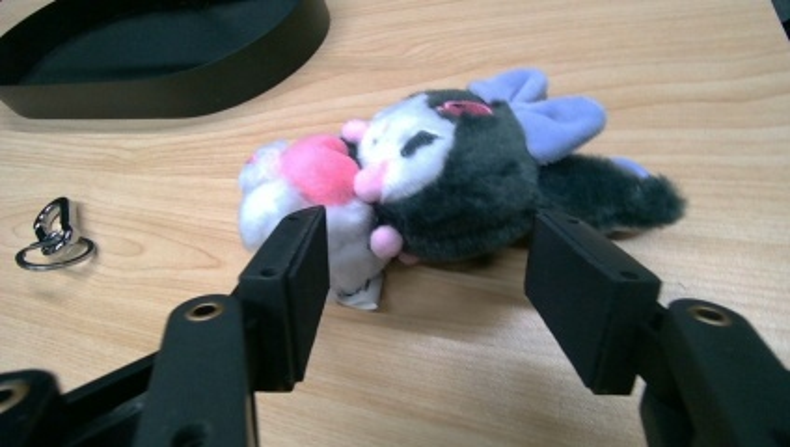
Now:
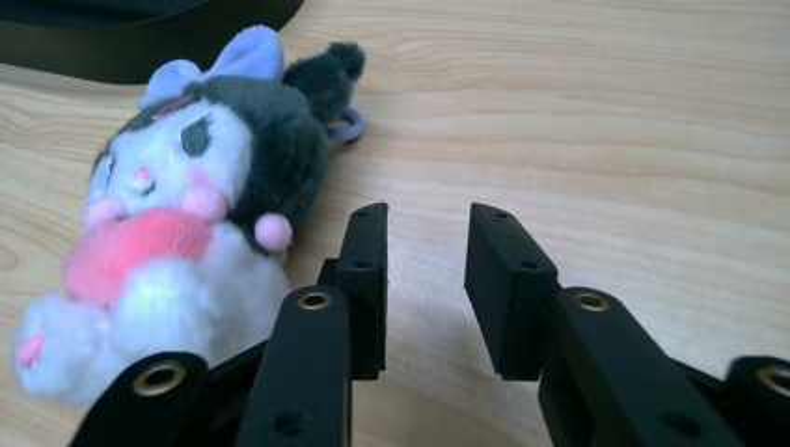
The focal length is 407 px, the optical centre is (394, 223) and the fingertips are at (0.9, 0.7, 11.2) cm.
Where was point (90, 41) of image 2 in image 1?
[174, 85]
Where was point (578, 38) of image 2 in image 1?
[557, 17]
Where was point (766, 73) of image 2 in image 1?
[723, 14]
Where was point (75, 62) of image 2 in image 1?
[161, 104]
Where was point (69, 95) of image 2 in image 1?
[157, 131]
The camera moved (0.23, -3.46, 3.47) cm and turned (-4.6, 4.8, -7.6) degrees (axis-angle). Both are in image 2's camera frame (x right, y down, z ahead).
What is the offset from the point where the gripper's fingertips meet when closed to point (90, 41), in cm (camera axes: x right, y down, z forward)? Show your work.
Same point in image 1: (174, 85)
Lens distortion: small
With the camera's turn undone = (174, 85) rotated by (4.6, -4.8, 7.6) degrees = (144, 6)
Shift in x = 144 - 90 = 54 px
Pixels from centre = 144 - 394 = -250 px
Depth = (focal length * move right - pixels from centre * move ahead) / shift = (407 * 0.23 - (-250) * 3.47) / 54 = (93.61 - (-867.5)) / 54 = 961.11 / 54 = 17.8 cm
Right of the camera ~ -13.5 cm
Down from the camera ~ -8.0 cm
From the fingertips = (right, down, depth) - fingertips = (-13.5, -8.0, 17.8) - (0.9, 0.7, 11.2) = (-14.4, -8.7, 6.6) cm
Between the fingers? no
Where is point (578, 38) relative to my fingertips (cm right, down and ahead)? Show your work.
Same point in image 1: (557, 17)
Lens distortion: small
With the camera's turn undone = (557, 17) rotated by (4.6, -4.8, 7.6) degrees = (553, 4)
Shift in y = 4 - 38 = -34 px
Pixels from centre = 4 - 223 = -219 px
Depth = (focal length * move down - pixels from centre * move ahead) / shift = (407 * (-3.46) - (-219) * 3.47) / (-34) = (-1408.22 - (-759.93)) / (-34) = -648.29 / (-34) = 19.1 cm
Right of the camera = (x - centre x) * depth / focal length = (578 - 394) * 19.1 / 407 = 8.6 cm
Down from the camera = (y - centre y) * depth / focal length = (38 - 223) * 19.1 / 407 = -8.7 cm
From the fingertips = (right, down, depth) - fingertips = (8.6, -8.7, 19.1) - (0.9, 0.7, 11.2) = (7.7, -9.4, 7.9) cm
Between the fingers? no
